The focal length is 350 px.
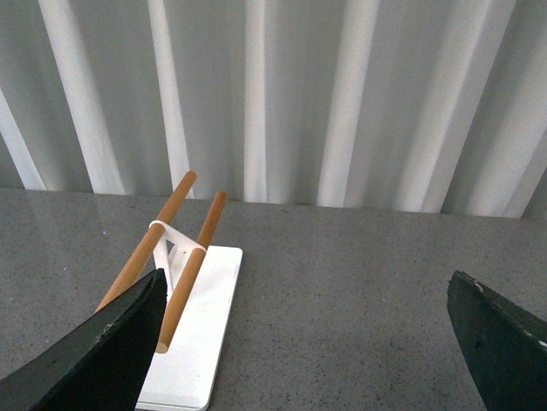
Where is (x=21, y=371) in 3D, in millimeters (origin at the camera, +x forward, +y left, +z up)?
(61, 45, -30)

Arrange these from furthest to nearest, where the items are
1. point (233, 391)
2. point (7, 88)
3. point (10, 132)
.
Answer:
point (10, 132) → point (7, 88) → point (233, 391)

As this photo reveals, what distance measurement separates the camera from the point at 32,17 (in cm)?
56.6

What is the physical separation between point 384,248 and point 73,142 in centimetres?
62.1

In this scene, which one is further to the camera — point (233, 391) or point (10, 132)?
point (10, 132)

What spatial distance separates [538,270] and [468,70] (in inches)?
13.24

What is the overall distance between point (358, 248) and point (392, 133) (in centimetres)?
22.8

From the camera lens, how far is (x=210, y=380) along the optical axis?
0.36 meters

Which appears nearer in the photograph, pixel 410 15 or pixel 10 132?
pixel 410 15

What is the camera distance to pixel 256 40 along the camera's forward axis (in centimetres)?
52.9

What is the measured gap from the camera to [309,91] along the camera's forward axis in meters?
0.60

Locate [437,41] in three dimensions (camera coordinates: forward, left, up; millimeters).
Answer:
(548, -258, 258)

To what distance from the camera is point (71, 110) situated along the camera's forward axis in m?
0.62

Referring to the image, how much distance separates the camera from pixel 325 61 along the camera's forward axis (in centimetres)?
57.2

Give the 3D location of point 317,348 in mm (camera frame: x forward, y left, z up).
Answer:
(408, -52, -169)

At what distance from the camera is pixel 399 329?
43.6cm

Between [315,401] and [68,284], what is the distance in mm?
367

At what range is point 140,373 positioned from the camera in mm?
85

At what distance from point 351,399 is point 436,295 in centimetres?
21.7

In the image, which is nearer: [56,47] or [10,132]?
[56,47]

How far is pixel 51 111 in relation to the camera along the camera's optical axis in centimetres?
65.6

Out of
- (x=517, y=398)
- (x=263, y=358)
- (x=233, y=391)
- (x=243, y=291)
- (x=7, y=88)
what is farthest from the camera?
(x=7, y=88)

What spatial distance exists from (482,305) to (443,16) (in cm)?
58.1
